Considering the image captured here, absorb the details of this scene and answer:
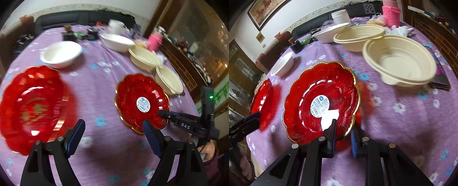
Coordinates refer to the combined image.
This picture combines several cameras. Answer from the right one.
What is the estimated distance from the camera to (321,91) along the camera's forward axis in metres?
0.167

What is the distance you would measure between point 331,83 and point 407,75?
0.151 meters

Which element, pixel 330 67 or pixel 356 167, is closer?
pixel 356 167

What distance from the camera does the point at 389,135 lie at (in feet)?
0.339

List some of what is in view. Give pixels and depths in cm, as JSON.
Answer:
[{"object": "plate", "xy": [322, 101], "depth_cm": 15.9}]

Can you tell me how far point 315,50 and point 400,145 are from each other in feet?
1.213

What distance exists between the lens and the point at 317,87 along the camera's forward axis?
174 mm

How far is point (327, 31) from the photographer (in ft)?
0.677

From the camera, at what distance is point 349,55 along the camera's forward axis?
20.9 cm

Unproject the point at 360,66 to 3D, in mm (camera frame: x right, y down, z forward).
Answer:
(40, -69, 179)

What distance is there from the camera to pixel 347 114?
125 mm

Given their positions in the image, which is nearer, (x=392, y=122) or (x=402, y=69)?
(x=392, y=122)

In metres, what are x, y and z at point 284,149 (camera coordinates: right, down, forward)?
(-0.127, 0.112, 0.140)

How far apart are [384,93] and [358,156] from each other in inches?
4.24

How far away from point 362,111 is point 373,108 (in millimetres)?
18

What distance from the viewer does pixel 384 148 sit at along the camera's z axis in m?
0.065

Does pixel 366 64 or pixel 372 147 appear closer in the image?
pixel 372 147

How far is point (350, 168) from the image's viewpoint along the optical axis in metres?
0.098
